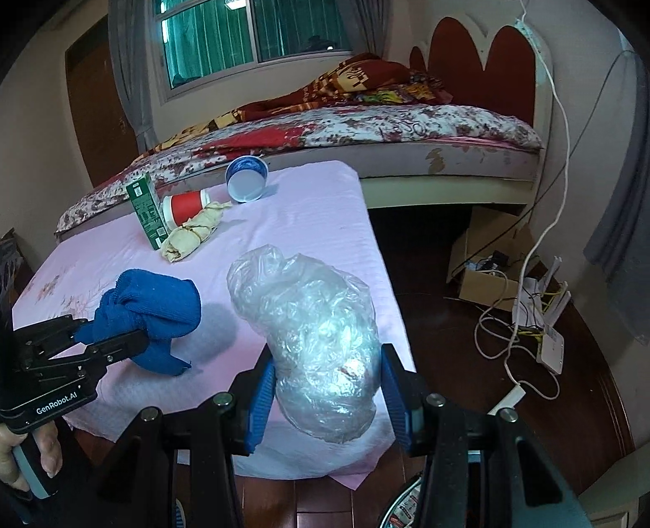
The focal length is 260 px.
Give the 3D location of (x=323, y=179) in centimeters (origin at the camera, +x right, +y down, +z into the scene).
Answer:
(-0.2, -16.3, 47.9)

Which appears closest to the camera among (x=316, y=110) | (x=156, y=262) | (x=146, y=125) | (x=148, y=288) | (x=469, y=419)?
(x=469, y=419)

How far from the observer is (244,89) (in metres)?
1.59

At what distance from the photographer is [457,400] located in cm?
50.5

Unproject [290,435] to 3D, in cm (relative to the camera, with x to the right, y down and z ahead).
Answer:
(-2.5, 11.9, 14.9)

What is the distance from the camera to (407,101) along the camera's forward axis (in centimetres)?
109.1

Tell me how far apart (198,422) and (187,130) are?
2078 mm

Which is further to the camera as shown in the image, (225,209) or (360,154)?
(360,154)

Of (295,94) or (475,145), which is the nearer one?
(475,145)

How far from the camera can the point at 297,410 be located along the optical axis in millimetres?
89

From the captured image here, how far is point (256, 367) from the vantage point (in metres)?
0.09

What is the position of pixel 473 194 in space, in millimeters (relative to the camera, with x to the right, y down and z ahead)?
(472, -232, 704)

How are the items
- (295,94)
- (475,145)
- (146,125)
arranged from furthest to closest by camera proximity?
(146,125)
(295,94)
(475,145)

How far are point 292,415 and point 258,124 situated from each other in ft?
3.48

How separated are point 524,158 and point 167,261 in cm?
98.6

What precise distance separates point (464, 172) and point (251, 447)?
0.81m

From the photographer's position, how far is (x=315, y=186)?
45.8cm

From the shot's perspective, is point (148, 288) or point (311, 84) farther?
point (311, 84)

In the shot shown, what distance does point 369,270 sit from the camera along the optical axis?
25.8 centimetres

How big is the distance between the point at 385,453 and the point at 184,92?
8.263ft

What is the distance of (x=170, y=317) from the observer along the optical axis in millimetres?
162

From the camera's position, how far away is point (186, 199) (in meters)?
0.40

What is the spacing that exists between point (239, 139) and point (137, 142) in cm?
180.3
